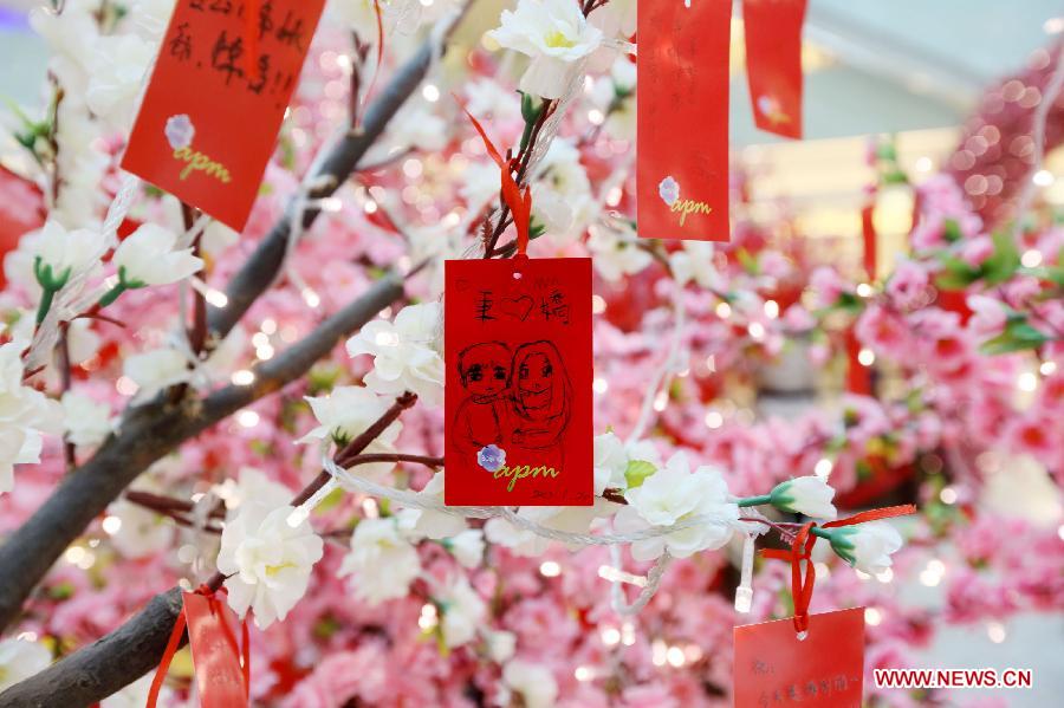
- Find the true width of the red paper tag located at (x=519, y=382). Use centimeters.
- roughly 5.5 cm
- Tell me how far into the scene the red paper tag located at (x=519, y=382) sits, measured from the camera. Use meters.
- roughly 0.508 m
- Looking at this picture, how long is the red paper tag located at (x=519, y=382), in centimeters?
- roughly 9.5 cm
